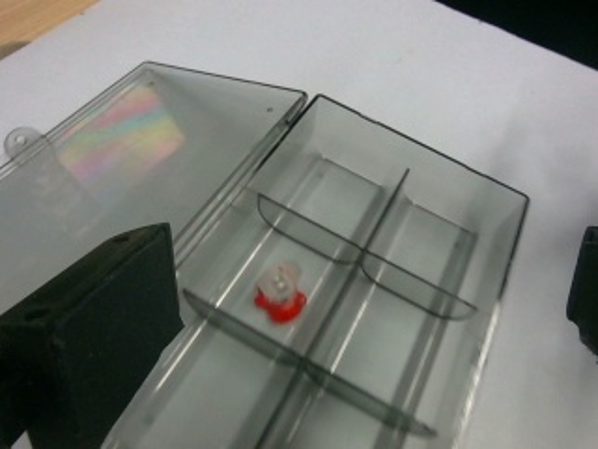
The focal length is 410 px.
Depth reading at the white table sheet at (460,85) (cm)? 30 centimetres
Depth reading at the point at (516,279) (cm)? 22 centimetres
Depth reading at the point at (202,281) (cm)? 20 centimetres
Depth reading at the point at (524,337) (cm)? 20 centimetres
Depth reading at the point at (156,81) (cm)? 27 centimetres
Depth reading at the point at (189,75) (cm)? 28 centimetres
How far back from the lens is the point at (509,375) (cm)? 19 centimetres
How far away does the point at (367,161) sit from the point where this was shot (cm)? 24 centimetres
